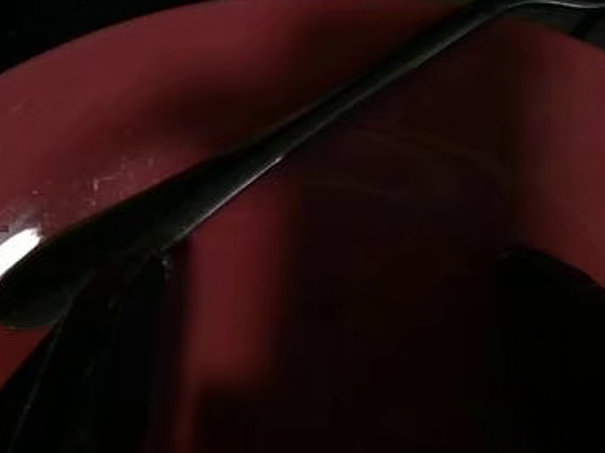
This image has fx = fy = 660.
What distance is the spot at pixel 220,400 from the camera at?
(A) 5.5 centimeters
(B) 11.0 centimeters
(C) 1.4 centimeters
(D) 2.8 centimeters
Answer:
B
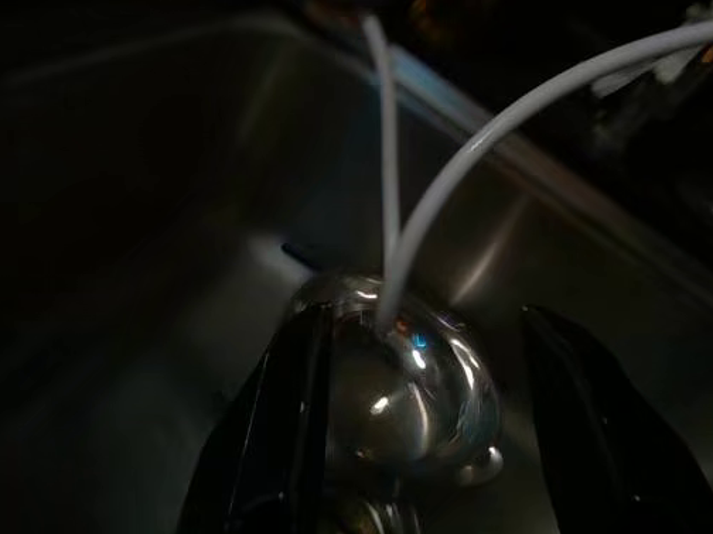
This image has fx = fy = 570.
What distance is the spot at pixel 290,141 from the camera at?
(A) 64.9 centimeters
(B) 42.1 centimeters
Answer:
B
